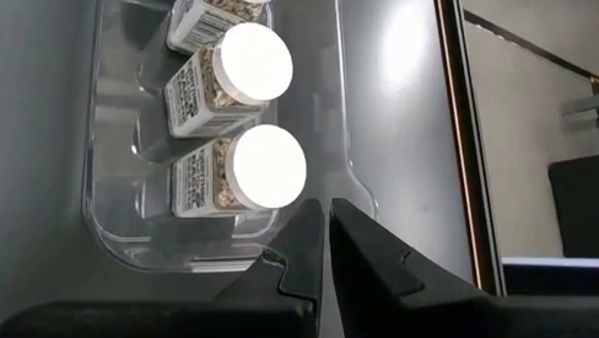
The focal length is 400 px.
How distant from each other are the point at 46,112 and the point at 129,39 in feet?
0.264

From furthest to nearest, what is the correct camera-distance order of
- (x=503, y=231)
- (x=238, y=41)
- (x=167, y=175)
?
(x=503, y=231), (x=167, y=175), (x=238, y=41)

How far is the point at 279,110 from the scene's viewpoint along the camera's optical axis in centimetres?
35.7

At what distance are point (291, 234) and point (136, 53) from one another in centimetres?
26.5

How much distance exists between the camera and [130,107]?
0.943 ft

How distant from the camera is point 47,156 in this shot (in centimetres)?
25.3

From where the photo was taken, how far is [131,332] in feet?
0.113

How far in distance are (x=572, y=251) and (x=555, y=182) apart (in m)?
0.400

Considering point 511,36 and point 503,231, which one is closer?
point 503,231

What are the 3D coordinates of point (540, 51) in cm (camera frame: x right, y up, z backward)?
(164.5, 80.4, -268.7)

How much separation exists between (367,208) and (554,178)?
2.459m

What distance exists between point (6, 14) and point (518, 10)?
3.038m

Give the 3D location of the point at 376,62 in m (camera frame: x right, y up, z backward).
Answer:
(0.087, 0.121, -0.449)

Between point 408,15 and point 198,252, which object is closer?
point 198,252

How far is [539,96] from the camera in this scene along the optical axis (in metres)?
2.549

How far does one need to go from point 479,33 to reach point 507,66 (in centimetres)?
29.6

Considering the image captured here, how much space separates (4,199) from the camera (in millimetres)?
237

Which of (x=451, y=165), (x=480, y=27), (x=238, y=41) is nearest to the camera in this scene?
(x=238, y=41)

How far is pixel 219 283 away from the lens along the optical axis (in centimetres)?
30.4

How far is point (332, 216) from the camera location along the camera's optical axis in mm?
97

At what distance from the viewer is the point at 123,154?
0.279m

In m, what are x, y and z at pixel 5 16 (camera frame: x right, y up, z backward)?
(-0.191, 0.099, -0.252)

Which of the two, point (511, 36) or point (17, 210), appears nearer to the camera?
point (17, 210)
